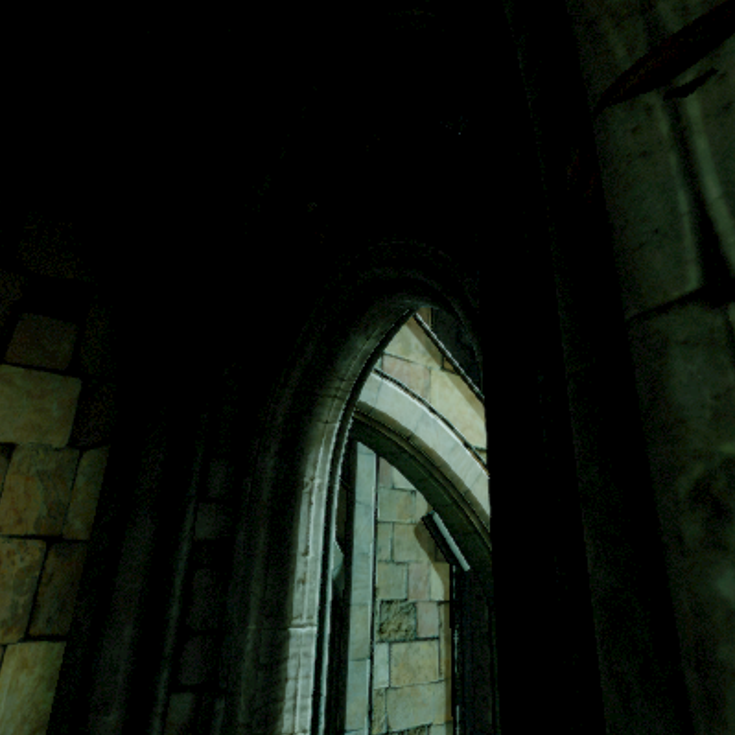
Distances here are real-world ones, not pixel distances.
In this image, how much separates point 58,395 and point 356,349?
2674 mm

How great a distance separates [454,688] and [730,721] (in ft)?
39.9

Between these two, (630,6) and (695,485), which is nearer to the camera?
(695,485)

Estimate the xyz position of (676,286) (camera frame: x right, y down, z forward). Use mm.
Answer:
(387, -102, 683)

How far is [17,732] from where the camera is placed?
4981mm

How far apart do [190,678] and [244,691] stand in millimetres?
472

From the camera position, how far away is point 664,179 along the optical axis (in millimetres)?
725

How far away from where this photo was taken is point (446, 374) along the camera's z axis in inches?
297

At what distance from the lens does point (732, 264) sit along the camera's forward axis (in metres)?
0.63

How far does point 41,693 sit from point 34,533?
3.87 feet

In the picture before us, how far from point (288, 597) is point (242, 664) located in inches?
23.0

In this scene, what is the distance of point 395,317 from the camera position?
5120 millimetres

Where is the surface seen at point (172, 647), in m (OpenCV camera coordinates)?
(-1.46, 2.14, 5.06)

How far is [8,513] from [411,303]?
3.64m

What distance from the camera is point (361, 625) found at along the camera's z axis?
10603 mm

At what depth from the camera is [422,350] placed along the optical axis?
740 cm

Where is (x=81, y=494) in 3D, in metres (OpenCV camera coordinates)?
(-2.40, 1.05, 5.58)

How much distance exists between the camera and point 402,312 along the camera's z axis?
5.07 metres

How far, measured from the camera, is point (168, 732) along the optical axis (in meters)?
4.92
